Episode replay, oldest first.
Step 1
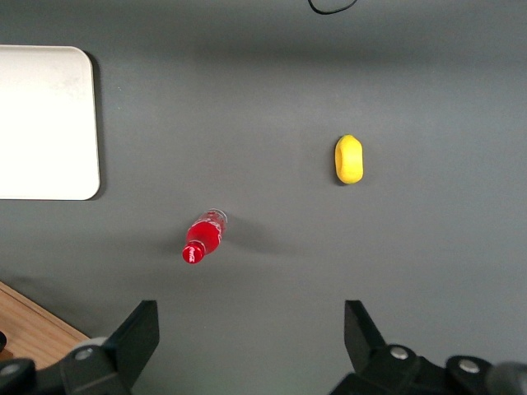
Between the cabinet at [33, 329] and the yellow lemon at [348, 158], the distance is 643 millimetres.
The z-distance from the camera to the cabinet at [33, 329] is 574 millimetres.
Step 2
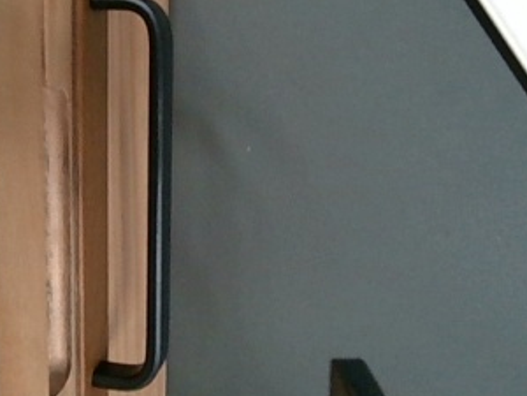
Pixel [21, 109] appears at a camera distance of 214 millimetres.
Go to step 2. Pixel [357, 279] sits 414 millimetres from the camera.
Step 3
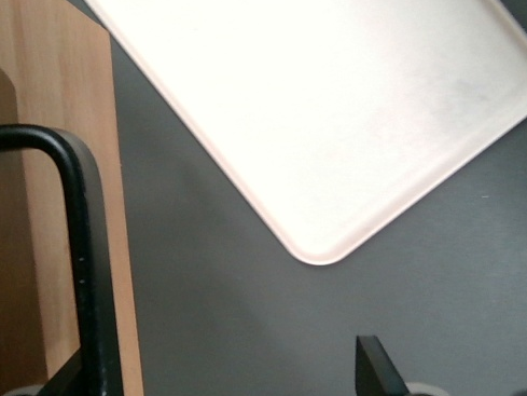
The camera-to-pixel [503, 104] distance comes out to 367 millimetres.
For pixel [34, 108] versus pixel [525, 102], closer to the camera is pixel [34, 108].
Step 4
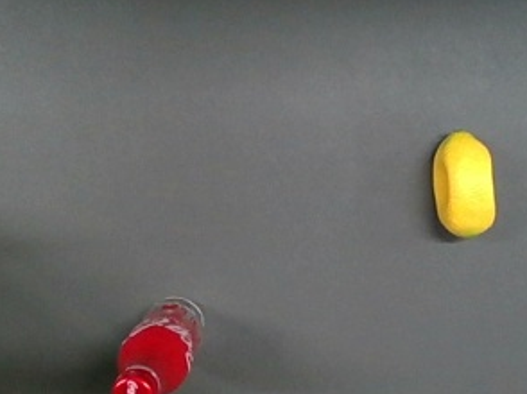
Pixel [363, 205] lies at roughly 599 millimetres from the camera.
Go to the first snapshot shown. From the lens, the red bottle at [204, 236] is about 458 millimetres away.
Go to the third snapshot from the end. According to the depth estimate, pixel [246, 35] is 388 millimetres from the camera.
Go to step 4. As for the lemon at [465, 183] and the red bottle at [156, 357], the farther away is the lemon.
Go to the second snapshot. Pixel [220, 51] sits 392 millimetres from the camera.
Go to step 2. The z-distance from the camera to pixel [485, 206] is 394 millimetres.
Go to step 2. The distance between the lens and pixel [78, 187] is 266 millimetres.
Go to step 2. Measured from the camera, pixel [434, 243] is 403 millimetres away.
